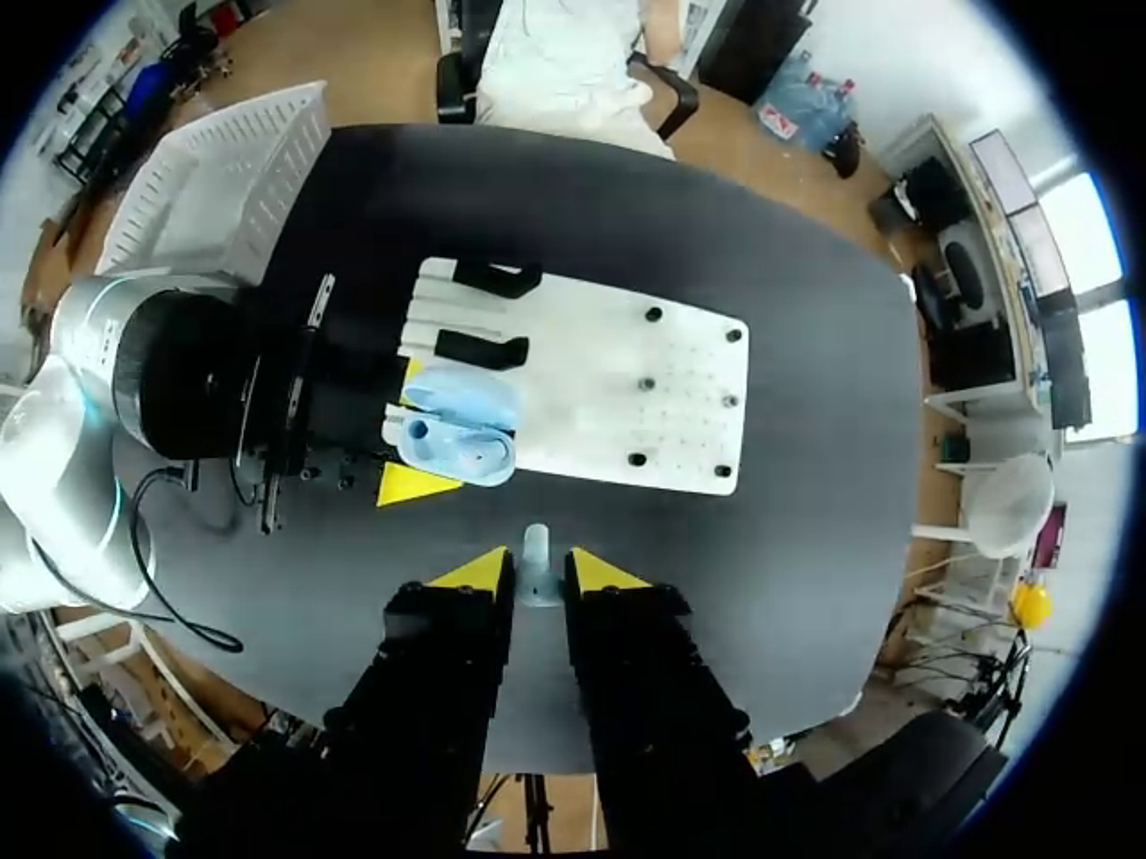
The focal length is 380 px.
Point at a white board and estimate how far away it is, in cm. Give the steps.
Position in the image: (591, 416)
Opposite edges: (559, 472), (589, 283)
Apparent size = √((589 − 559)² + (472 − 283)²) = 191 px
Real size ≈ 15.6 cm
Distance from the camera = focal length × real size / apparent size = 380 × 15.6 / 191 = 31.0 cm
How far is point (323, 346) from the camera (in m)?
0.156
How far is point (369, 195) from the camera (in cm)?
29.6
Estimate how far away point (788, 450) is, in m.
0.318
